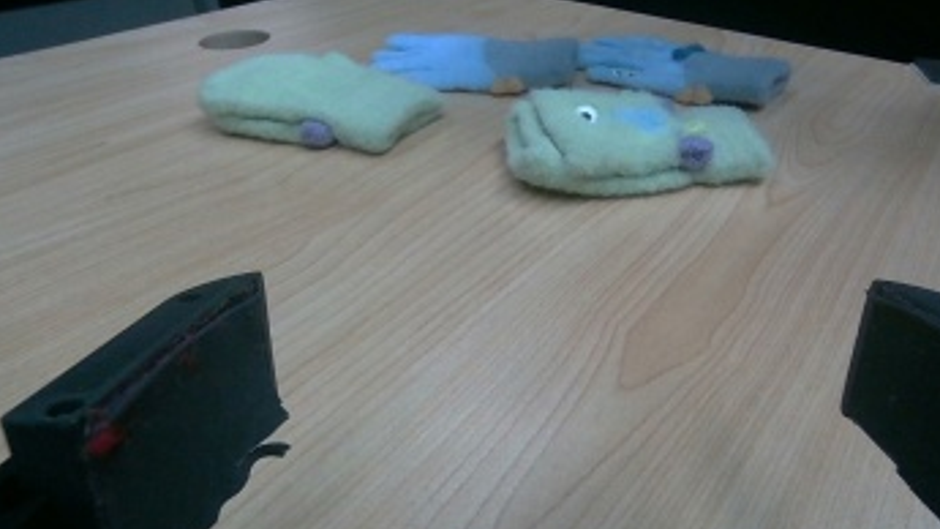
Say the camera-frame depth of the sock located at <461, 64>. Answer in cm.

Roughly 36.0 cm.

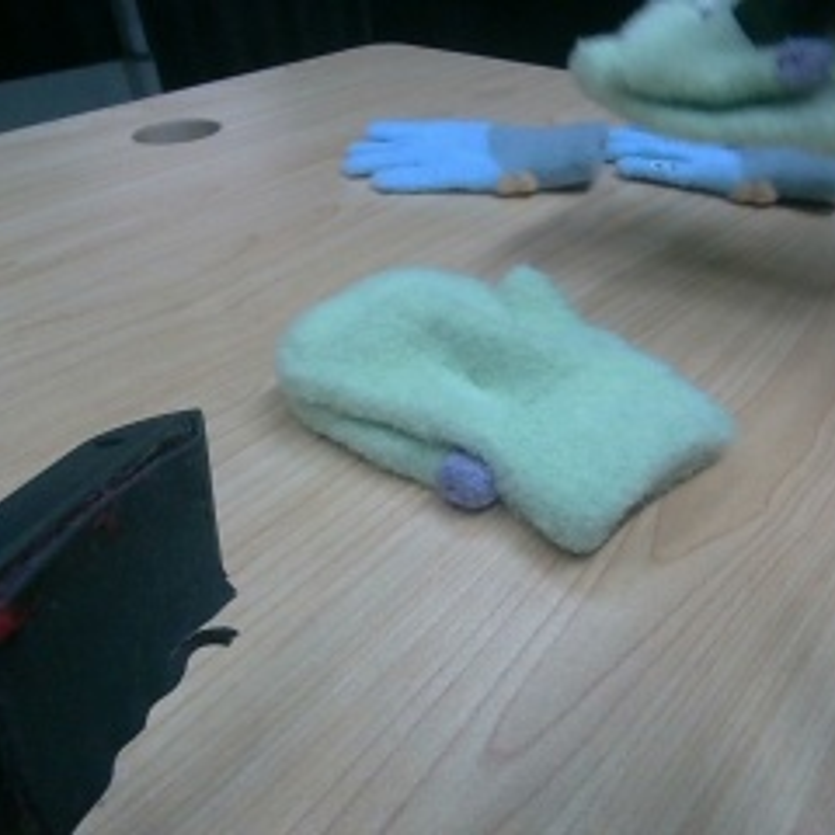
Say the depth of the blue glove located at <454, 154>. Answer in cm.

Roughly 36.9 cm.

